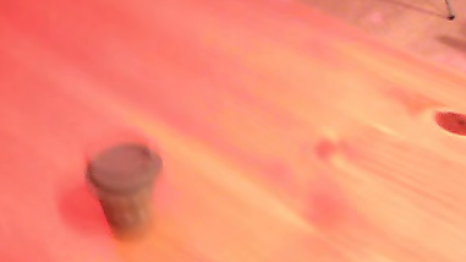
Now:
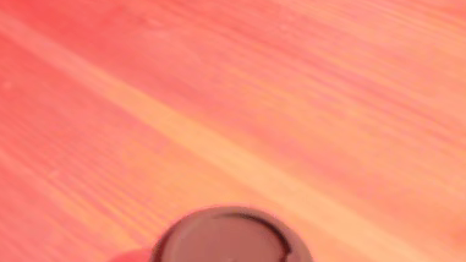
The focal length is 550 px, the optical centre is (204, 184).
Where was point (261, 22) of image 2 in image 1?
[185, 51]
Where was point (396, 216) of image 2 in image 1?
[239, 161]
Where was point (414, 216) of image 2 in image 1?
[249, 161]
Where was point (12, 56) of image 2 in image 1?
[26, 68]
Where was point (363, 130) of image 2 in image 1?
[233, 116]
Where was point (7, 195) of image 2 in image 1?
[20, 144]
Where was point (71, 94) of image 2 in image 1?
[61, 91]
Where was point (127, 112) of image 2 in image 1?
[94, 102]
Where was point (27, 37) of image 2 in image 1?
[36, 57]
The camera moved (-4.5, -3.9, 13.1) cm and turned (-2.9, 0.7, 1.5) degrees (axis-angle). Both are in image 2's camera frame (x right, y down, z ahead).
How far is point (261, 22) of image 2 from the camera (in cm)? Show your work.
Match in image 1: (185, 51)
Lens distortion: small
With the camera's turn undone = (185, 51) rotated by (2.9, -0.7, -1.5) degrees = (174, 22)
Disparity in x = 174 - 261 = -87 px
Pixels from centre = 174 - 204 = -30 px
Depth = (focal length · move right - pixels from centre · move ahead) / disparity = (550 · (-4.5) - (-30) · 13.1) / (-87) = (-2475 - (-393)) / (-87) = -2082 / (-87) = 23.9 cm
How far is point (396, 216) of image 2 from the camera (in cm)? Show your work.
Match in image 1: (239, 161)
Lens distortion: small
With the camera's turn undone = (239, 161) rotated by (2.9, -0.7, -1.5) degrees = (231, 132)
Disparity in x = 231 - 396 = -165 px
Pixels from centre = 231 - 204 = 27 px
Depth = (focal length · move right - pixels from centre · move ahead) / disparity = (550 · (-4.5) - 27 · 13.1) / (-165) = (-2475 - 353.7) / (-165) = -2828.7 / (-165) = 17.1 cm
